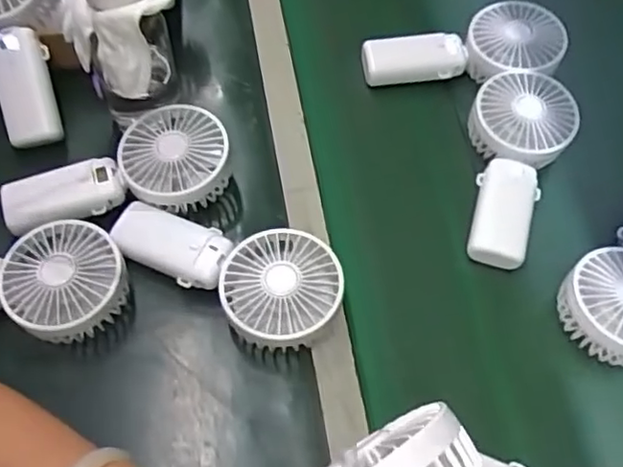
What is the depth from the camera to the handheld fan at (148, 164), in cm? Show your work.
Edges: (0, 190), (230, 158)
True span parallel to the image plane ≈ 18.8 cm
Span in the image = √((230 − 0)² + (190 − 158)²) = 232 px
Focal length ≈ 630 px
Depth = focal length × true span ÷ span in the image = 630 × 18.8 ÷ 232 = 51.1 cm
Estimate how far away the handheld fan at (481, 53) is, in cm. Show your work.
Edges: (361, 60), (567, 31)
True span parallel to the image plane ≈ 19.9 cm
Span in the image = √((567 − 361)² + (60 − 31)²) = 208 px
Depth = focal length × true span ÷ span in the image = 630 × 19.9 ÷ 208 = 60.3 cm
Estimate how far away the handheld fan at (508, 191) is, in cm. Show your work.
Edges: (546, 75), (469, 258)
True span parallel to the image plane ≈ 17.4 cm
Span in the image = √((546 − 469)² + (258 − 75)²) = 199 px
Depth = focal length × true span ÷ span in the image = 630 × 17.4 ÷ 199 = 55.1 cm
